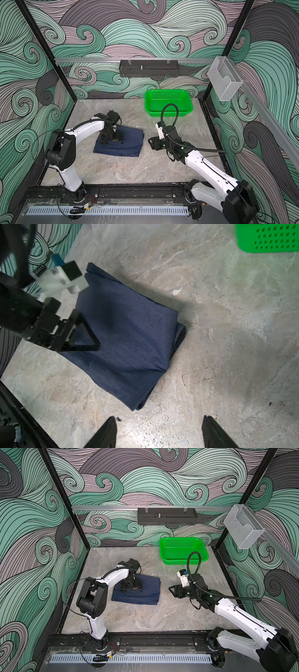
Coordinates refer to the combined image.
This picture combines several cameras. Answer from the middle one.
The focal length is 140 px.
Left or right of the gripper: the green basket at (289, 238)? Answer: Hmm, right.
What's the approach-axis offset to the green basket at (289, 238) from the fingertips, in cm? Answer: Roughly 19.4 centimetres ahead of the tips.
